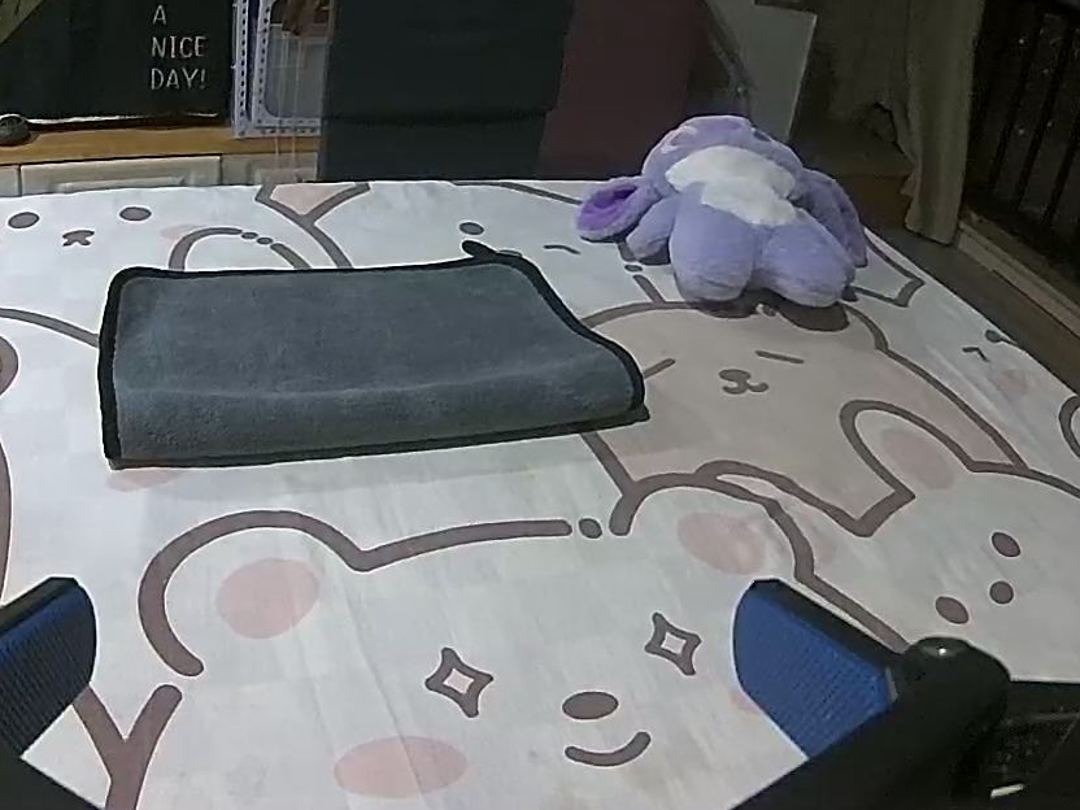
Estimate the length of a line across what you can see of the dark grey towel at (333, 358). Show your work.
Physical size ~ 29.9 cm
Edge pixels: (98, 370), (614, 345)
Apparent size = sqrt((614 - 98)**2 + (370 - 345)**2) = 517 px
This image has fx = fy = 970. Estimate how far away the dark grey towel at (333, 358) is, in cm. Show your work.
Depth = focal length * physical size / apparent size = 970 * 29.9 / 517 = 56.1 cm
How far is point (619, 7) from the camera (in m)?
2.031
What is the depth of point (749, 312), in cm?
69.1
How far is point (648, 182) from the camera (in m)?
0.791
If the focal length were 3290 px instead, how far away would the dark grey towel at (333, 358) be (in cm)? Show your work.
Depth = focal length * physical size / apparent size = 3290 * 29.9 / 517 = 190.3 cm
